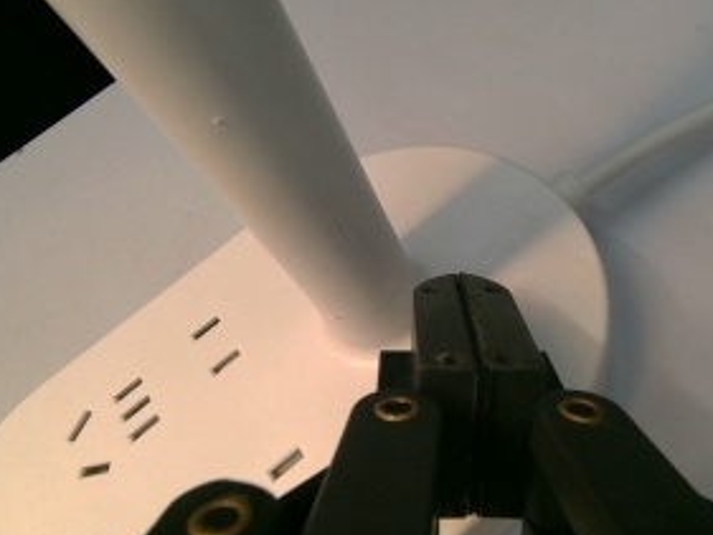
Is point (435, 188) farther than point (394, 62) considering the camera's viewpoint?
No

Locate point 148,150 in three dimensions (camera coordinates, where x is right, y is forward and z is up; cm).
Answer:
(-9.1, 25.0, 5.1)

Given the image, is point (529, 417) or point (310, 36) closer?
point (529, 417)

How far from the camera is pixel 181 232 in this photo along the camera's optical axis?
21.5 cm

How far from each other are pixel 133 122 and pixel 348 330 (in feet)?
0.65

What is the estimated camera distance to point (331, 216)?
9.1cm

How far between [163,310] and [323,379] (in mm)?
55

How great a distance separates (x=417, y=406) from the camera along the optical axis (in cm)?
6.8

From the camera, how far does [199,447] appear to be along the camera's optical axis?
0.13 meters

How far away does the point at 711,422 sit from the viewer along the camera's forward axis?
11.9 cm

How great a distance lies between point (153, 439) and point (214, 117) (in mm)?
90

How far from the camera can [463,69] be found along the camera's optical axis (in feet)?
0.70

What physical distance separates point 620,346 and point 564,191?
0.146ft

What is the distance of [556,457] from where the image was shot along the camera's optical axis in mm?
60

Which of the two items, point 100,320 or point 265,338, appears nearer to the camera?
point 265,338

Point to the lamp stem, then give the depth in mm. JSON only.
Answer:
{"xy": [295, 166], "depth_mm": 81}

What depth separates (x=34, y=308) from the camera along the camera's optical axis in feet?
0.72

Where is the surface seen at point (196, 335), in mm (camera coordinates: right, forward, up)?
(-41, 146, -18)
